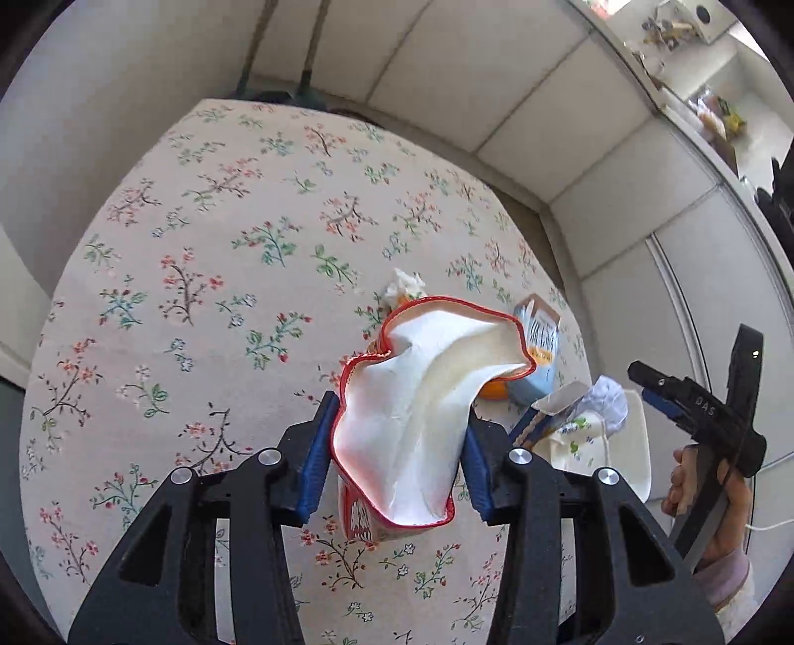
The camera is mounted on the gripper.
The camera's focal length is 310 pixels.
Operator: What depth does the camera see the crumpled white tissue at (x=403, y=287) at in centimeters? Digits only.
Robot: 24.2
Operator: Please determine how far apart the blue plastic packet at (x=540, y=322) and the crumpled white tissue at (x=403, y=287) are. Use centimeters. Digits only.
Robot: 17.2
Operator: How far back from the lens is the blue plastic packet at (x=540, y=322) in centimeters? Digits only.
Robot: 31.3
